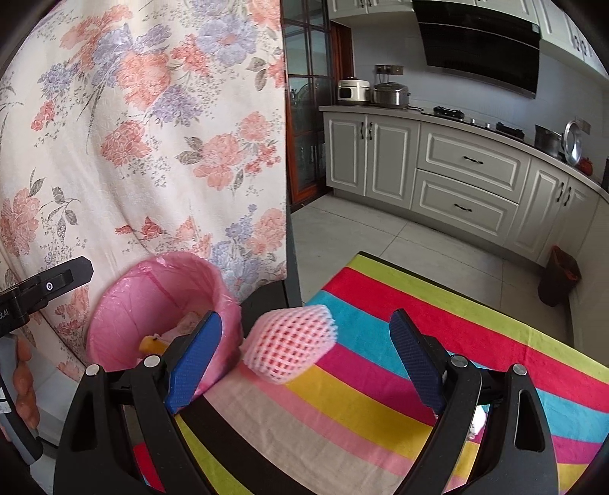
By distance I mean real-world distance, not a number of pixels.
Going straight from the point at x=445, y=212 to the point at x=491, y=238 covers 0.378 meters.
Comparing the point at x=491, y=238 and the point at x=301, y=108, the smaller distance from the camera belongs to the point at x=491, y=238.
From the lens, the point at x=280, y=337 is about 0.228 meters away.
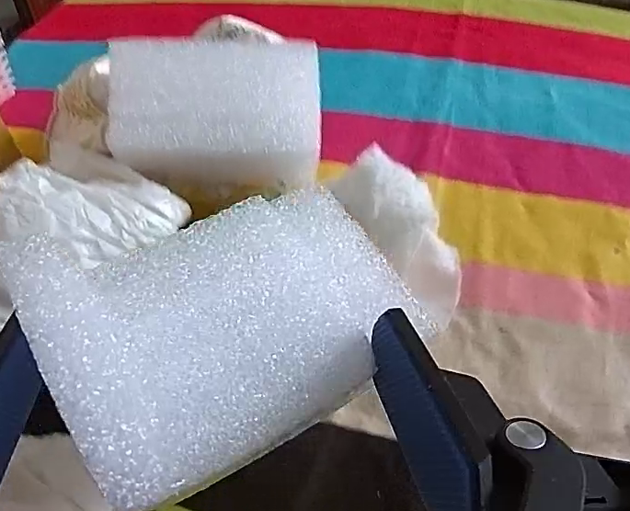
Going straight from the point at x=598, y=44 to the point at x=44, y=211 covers 0.359 meters.
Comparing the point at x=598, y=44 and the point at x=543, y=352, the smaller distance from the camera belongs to the point at x=543, y=352.
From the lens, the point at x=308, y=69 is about 0.214 meters away.
